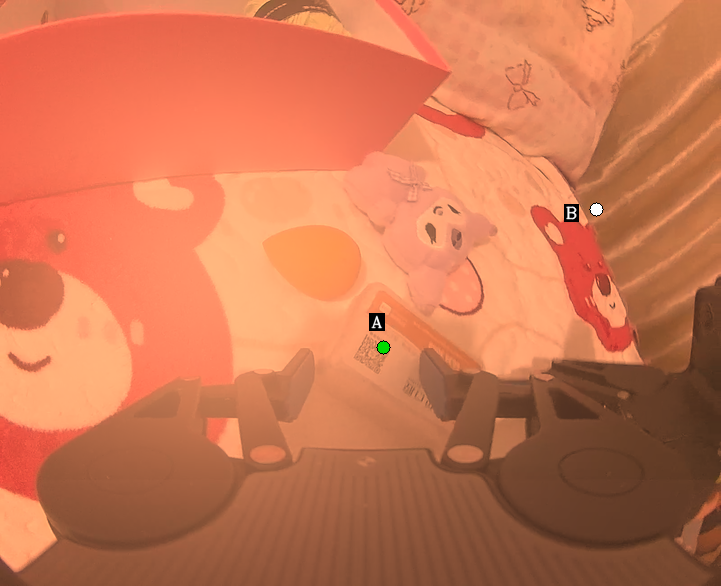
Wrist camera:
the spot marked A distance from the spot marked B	33.8 inches
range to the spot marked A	6.3 inches
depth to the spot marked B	28.6 inches
